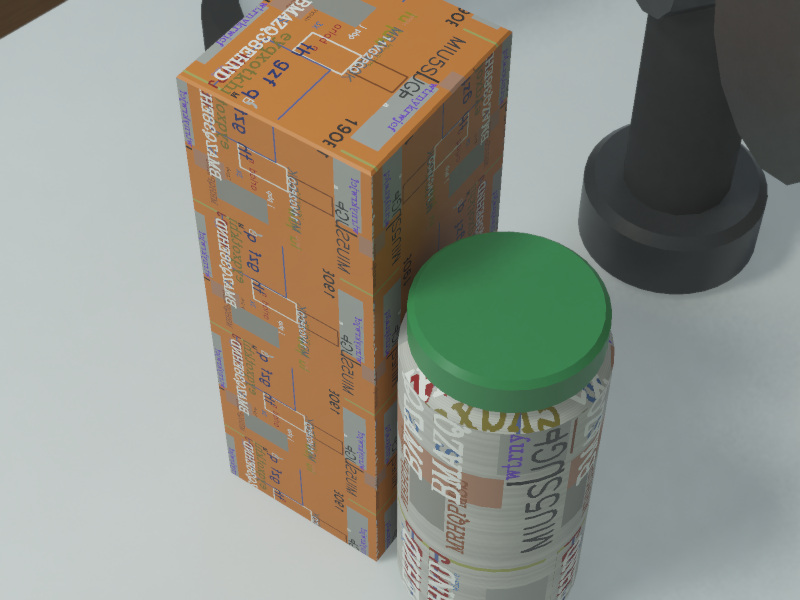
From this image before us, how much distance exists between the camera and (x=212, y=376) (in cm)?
64.5

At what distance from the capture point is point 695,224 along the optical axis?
2.135 ft

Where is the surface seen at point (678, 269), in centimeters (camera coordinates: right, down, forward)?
(11.3, -1.2, 65.6)

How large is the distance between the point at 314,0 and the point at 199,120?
0.051 m

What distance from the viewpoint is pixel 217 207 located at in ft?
1.616

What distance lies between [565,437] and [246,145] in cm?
12.7

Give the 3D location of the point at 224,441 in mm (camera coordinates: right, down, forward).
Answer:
(-68, 55, 626)

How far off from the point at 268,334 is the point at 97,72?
0.908 feet

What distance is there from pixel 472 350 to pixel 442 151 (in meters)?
0.058

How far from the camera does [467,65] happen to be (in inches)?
18.16

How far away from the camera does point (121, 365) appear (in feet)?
2.128

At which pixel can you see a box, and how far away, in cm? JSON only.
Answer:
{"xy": [334, 227], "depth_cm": 46.1}

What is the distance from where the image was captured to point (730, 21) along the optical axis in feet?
1.265

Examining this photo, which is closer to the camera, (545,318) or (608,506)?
(545,318)

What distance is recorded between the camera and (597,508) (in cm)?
60.7

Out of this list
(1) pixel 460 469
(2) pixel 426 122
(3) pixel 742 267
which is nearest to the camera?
(2) pixel 426 122

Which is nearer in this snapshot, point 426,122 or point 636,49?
point 426,122

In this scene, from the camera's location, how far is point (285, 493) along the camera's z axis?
59.9 centimetres
